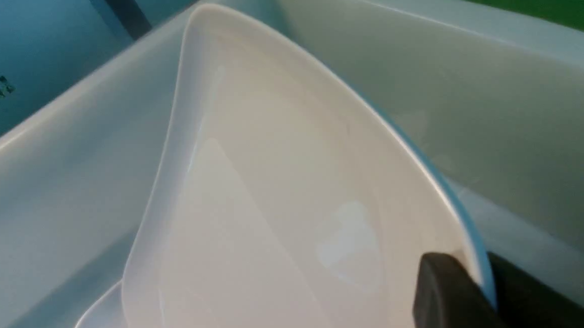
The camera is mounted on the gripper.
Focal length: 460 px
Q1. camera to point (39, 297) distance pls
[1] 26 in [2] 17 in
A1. 2

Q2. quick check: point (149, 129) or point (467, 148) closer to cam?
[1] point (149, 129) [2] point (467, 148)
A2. 2

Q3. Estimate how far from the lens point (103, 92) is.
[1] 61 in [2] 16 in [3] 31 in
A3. 2

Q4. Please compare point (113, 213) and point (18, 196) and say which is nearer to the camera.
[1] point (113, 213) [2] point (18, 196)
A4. 2

